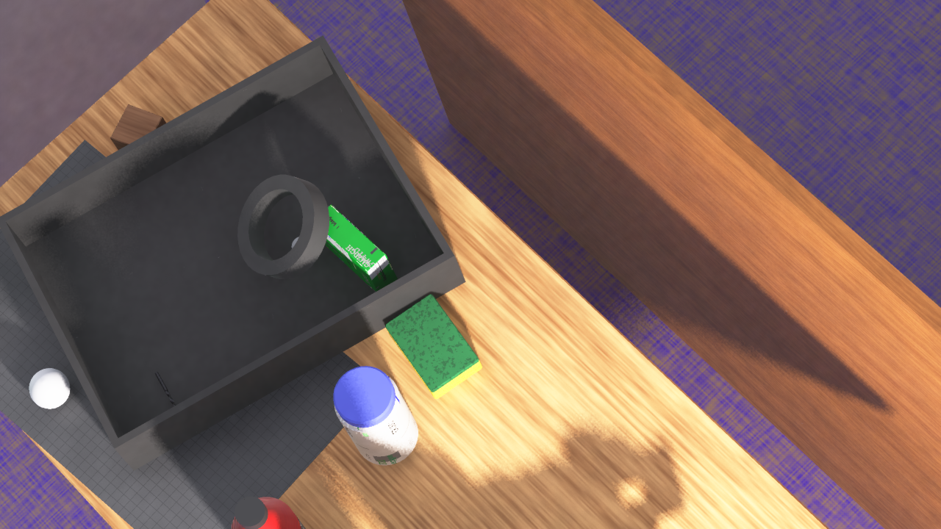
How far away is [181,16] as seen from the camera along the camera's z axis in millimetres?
3512

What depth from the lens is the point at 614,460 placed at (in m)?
2.826

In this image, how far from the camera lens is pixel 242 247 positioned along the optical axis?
2.921m

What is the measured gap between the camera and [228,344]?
115.57 inches

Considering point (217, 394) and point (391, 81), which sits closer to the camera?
point (217, 394)

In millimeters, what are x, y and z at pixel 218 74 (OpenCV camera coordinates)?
(-278, -210, 3060)

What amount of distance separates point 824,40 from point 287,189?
1.100 meters

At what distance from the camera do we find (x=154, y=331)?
2.954m

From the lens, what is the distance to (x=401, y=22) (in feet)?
12.632

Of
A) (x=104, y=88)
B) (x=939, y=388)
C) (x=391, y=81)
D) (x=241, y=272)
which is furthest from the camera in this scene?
(x=391, y=81)

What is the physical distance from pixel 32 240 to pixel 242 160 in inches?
9.58

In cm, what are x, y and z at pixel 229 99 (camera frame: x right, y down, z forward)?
(-25.8, -17.7, 297.0)

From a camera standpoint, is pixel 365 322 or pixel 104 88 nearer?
pixel 365 322

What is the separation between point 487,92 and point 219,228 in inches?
22.49

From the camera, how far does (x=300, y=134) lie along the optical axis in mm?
3014

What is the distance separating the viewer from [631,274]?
11.687 ft

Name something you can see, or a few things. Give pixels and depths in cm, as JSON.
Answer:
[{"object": "ball", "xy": [49, 388], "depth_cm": 290.7}, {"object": "jar", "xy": [375, 415], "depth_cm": 274.0}]

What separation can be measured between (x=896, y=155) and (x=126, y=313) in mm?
1178
